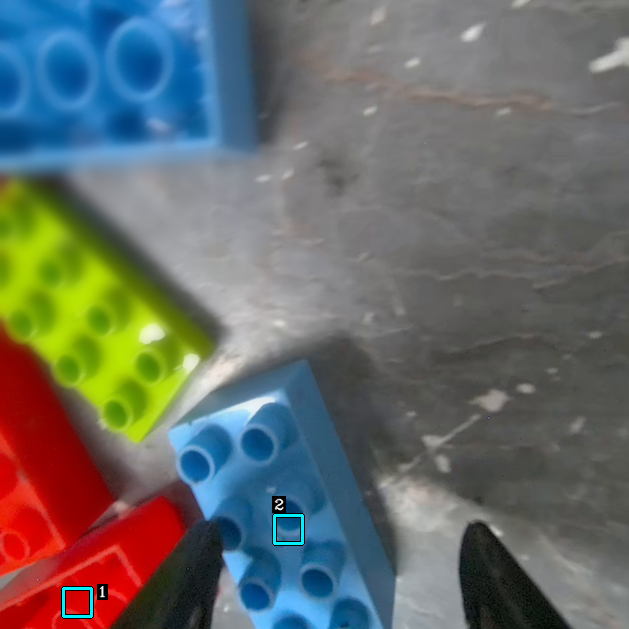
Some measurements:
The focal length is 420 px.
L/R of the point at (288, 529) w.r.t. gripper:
Left.
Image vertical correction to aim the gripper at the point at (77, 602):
Down.
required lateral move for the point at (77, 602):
Left.
